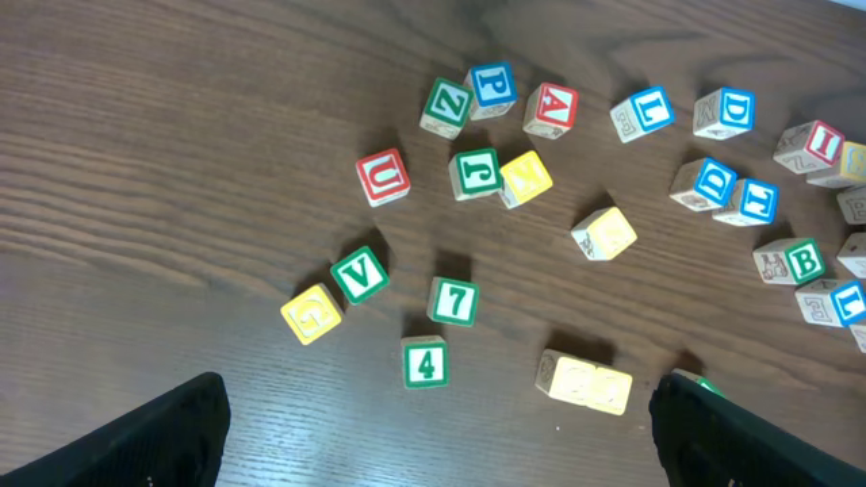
In this photo, which edge of the wooden block at <311, 313> faces toward the yellow block at <528, 180>: right or left?
right

If a cursor that belongs on the wooden block at <311, 313> sat on the yellow block at <528, 180> instead, which way would it be off, left or right?
right

